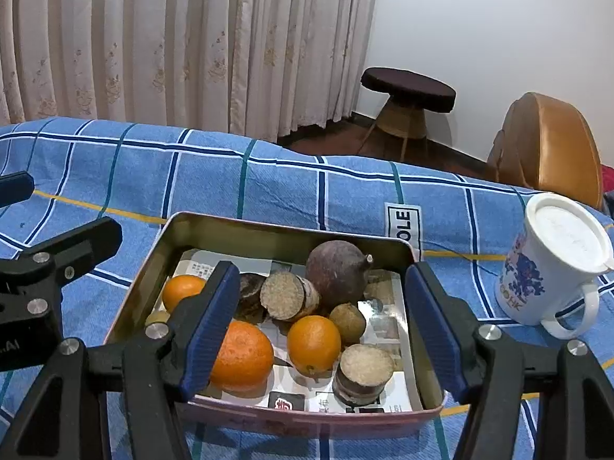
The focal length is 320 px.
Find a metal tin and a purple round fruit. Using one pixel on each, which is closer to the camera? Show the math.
Metal tin: at (265, 229), depth ≈ 25.0 cm
Purple round fruit: at (336, 272), depth ≈ 22.2 cm
Comparison: 22.2 < 25.0
Answer: purple round fruit
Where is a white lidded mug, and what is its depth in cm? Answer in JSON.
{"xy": [554, 260], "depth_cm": 18.9}
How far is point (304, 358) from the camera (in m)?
0.18
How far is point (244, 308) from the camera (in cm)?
21.0
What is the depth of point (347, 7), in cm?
187.8
